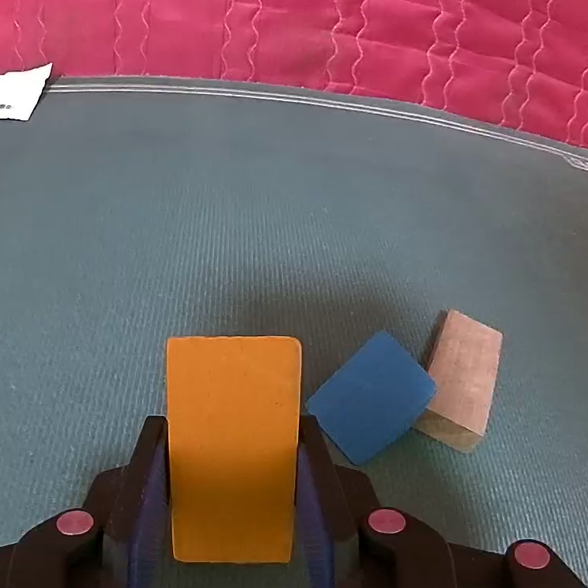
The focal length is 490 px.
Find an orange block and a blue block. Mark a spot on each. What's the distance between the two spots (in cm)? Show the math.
Orange block: pixel (234, 390), depth ≈ 10.5 cm
Blue block: pixel (371, 401), depth ≈ 15.7 cm
Difference across the image ≈ 4.8 cm
Depth difference = 15.7 - 10.5 = 5.2 cm
Total distance = √(difference across the image² + depth difference²) = √(4.8² + 5.2²) = 7.1 cm
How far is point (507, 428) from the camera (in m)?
0.168
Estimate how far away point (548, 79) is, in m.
0.409
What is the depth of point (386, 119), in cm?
39.2
